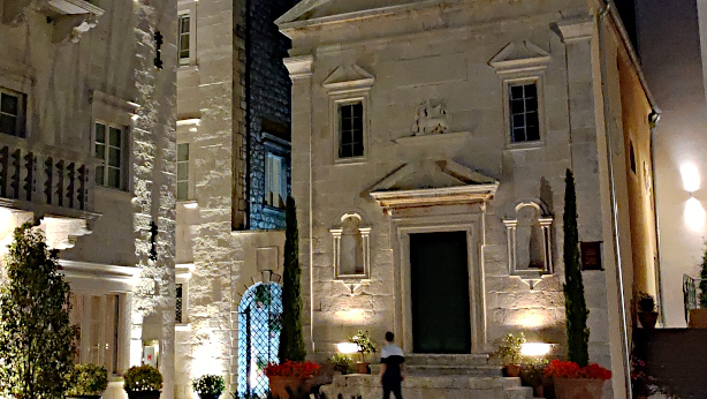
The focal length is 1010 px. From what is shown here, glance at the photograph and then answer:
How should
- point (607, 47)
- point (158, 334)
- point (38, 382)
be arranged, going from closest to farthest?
1. point (38, 382)
2. point (158, 334)
3. point (607, 47)

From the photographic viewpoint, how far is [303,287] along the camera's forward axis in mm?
22812

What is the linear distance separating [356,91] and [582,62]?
501cm

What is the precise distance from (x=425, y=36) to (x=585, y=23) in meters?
3.47

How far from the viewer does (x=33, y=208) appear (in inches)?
595

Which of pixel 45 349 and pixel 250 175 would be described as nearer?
pixel 45 349

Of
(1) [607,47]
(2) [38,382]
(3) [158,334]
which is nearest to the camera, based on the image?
(2) [38,382]

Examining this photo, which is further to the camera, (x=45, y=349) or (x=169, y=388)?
(x=169, y=388)

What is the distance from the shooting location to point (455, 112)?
22.1 meters

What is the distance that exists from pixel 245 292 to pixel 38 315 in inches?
349

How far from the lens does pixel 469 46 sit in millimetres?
22190

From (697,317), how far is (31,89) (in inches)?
668

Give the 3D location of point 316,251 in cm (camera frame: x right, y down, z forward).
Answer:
(-85, 117, 2283)

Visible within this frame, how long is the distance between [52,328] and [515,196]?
33.5 feet

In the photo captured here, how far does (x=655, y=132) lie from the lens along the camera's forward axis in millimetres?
33049

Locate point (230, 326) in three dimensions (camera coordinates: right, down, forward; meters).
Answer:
(-2.85, 2.94, 23.49)

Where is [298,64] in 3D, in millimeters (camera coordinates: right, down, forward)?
(-1282, -3164, 23518)

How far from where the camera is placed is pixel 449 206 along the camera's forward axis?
71.2 ft

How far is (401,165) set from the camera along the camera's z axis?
881 inches

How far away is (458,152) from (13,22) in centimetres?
995

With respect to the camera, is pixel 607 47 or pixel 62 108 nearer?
pixel 62 108

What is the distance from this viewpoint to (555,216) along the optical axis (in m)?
21.0

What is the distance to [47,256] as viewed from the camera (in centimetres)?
1569
